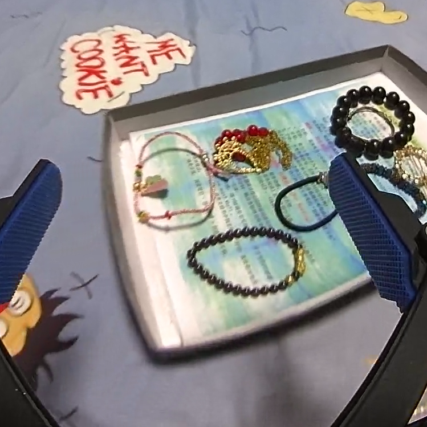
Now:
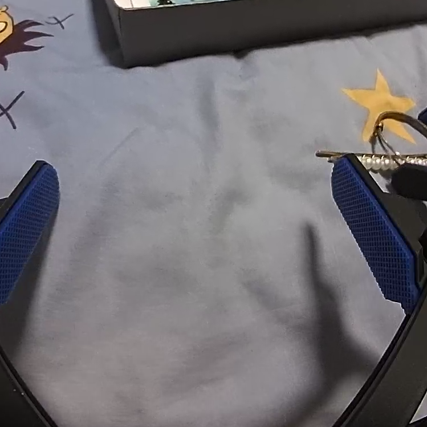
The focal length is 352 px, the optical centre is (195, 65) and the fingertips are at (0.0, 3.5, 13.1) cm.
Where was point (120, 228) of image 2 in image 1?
out of view
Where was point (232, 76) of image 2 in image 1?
[265, 378]
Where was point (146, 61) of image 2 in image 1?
[183, 359]
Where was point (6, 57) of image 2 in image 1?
[47, 360]
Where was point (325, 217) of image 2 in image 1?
out of view
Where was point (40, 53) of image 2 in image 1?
[77, 351]
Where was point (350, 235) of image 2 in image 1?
out of view
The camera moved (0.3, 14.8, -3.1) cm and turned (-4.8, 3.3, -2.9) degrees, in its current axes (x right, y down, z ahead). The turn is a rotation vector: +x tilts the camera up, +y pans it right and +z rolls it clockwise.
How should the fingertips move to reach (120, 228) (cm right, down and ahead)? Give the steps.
In image 1: out of view, so can't triangulate
Estimated depth ≈ 11.3 cm
Right of the camera ≈ -2.7 cm
Down from the camera ≈ 5.8 cm
Offset = (right, down, depth) − fingertips = (-2.7, 5.8, 11.3) − (0.0, 3.5, 13.1) = (-2.7, 2.3, -1.8) cm
Between the fingers? maybe
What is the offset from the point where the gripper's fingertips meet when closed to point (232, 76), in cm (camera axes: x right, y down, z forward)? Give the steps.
In image 1: (265, 378)
Lens distortion: too large to triangulate
Estimated depth ≈ 17.7 cm
Right of the camera = (x − centre x) × depth / focal length = (232 − 195) × 17.7 / 352 = 1.9 cm
Down from the camera = (y − centre y) × depth / focal length = (76 − 65) × 17.7 / 352 = 0.6 cm
Offset = (right, down, depth) − fingertips = (1.9, 0.6, 17.7) − (0.0, 3.5, 13.1) = (1.9, -2.9, 4.6) cm
Between the fingers? no
